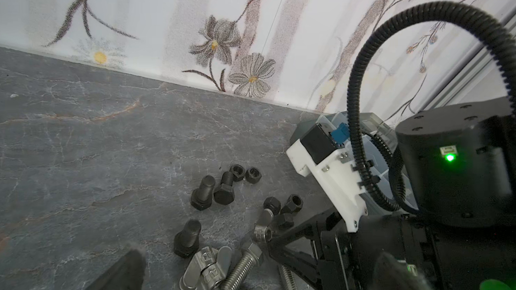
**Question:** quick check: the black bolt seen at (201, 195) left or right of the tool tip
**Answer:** Left.

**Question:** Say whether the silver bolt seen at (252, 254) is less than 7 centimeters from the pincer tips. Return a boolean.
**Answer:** False

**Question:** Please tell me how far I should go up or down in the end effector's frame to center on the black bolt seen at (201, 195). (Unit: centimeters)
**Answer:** 9.6 centimeters down.

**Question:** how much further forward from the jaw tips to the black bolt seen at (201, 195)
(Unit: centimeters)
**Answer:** 14.8 centimeters.

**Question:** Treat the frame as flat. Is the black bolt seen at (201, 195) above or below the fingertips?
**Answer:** Above.

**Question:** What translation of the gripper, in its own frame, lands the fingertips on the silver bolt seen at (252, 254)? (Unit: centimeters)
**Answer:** 0.5 centimeters left / 13.1 centimeters down / 10.2 centimeters forward.

